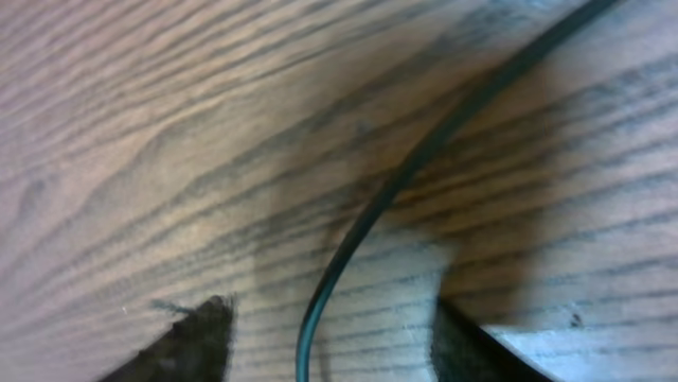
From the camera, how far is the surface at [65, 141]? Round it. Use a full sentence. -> The z-distance from the camera to the surface at [65, 141] is 5 inches.
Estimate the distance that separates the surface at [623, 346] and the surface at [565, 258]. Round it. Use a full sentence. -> The distance of the surface at [623, 346] from the surface at [565, 258] is about 1 inch.
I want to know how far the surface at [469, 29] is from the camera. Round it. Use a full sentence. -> The surface at [469, 29] lies at roughly 3 inches from the camera.
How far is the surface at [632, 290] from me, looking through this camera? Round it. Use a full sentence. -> In this image, the depth of the surface at [632, 290] is roughly 3 inches.
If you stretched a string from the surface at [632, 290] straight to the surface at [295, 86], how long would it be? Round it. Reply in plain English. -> Straight-line distance, the surface at [632, 290] to the surface at [295, 86]: 4 inches.
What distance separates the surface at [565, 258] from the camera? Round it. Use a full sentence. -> Relative to the camera, the surface at [565, 258] sits at a depth of 3 inches.
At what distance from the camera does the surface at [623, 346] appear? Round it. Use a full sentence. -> Along the camera's viewing axis, the surface at [623, 346] is 3 inches out.
